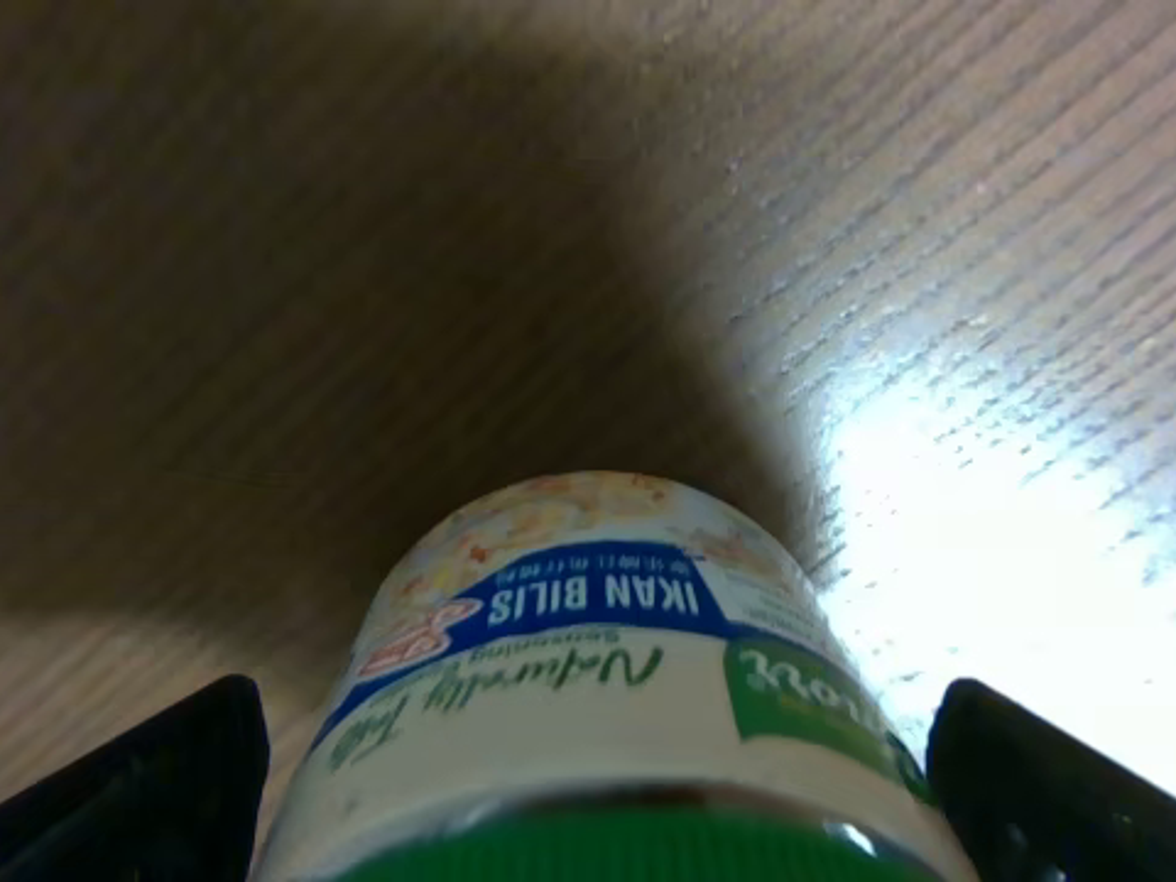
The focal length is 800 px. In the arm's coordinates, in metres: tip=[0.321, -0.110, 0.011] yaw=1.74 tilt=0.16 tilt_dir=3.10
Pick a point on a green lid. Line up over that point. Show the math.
Green lid: at (643, 844)
Spot straight below the gripper: (579, 621)
Offset right in the image ~ 0.003 m
Offset up in the image ~ 0.019 m, after correcting for the viewing angle (in raw pixels, the point is below the landing spot)
Image right, in the arm's axes = (cos(yaw), sin(yaw)) = (cos(1.74), sin(1.74)) = (-0.168, 0.986)
Image up, in the arm's axes = (-sin(yaw), cos(yaw)) = (-0.986, -0.168)
Move = offset right * image right + offset up * image up = 0.003 * (-0.168, 0.986) + 0.019 * (-0.986, -0.168) = (-0.019, 0.000) m
Target = tip + move = (0.321, -0.110) + (-0.019, 0.000) = (0.302, -0.110) m
Length of the move = sqrt((-0.019)**2 + 0.000**2) = 0.019 m
Lined up before moving (within 0.02 m)? 0.019 < 0.02, so yes
